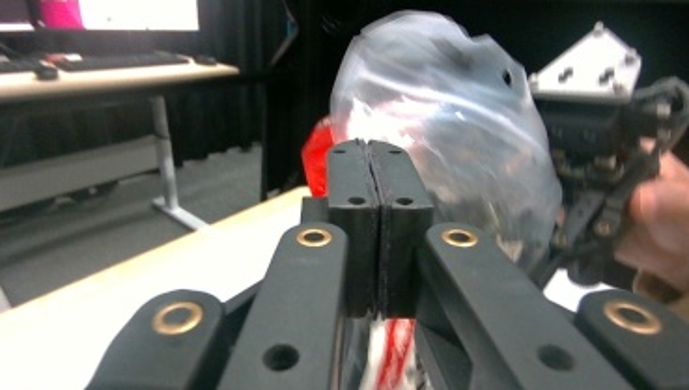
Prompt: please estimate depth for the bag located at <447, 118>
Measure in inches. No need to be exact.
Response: That's 6 inches.

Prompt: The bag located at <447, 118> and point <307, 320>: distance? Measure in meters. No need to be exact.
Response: Somewhere around 0.11 meters.

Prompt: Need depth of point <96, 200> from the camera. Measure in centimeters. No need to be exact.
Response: 206 centimeters or so.

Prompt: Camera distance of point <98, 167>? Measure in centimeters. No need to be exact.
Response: Estimated at 167 centimeters.

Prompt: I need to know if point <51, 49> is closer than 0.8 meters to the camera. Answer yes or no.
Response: No

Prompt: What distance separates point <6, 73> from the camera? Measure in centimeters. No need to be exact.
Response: 119 centimeters from the camera.

